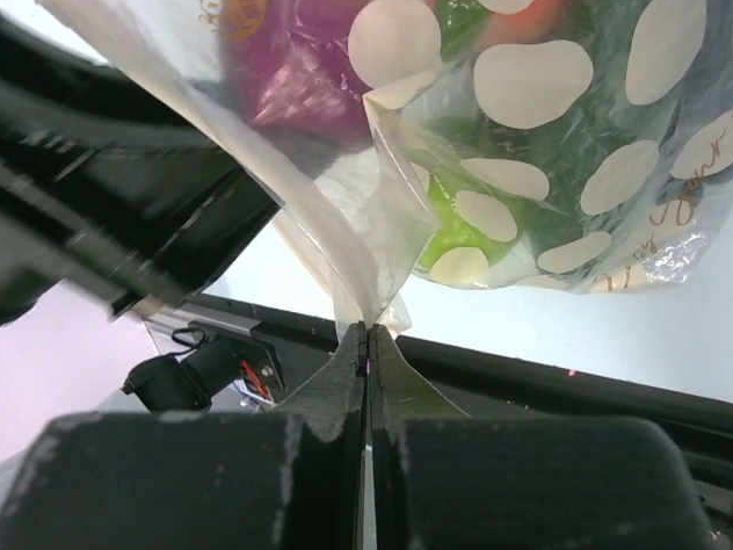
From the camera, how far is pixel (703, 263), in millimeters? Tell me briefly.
In this image, the depth of pixel (703, 263) is roughly 223 mm.
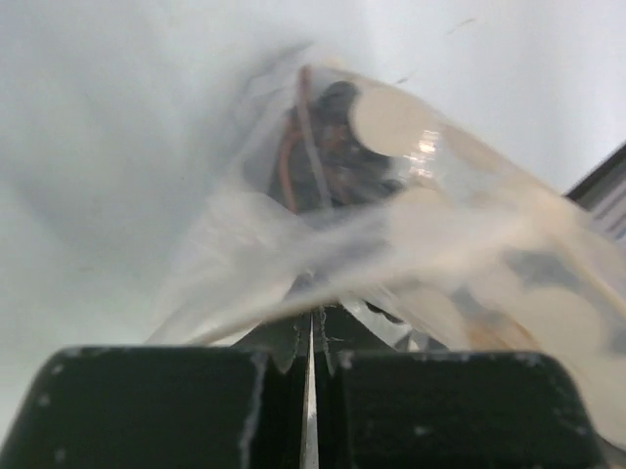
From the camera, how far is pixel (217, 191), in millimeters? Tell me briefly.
In this image, the depth of pixel (217, 191) is roughly 178 mm.
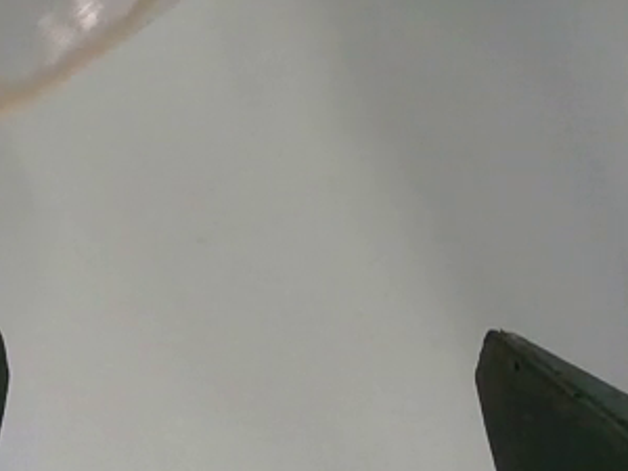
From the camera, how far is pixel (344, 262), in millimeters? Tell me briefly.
In this image, the depth of pixel (344, 262) is roughly 330 mm.
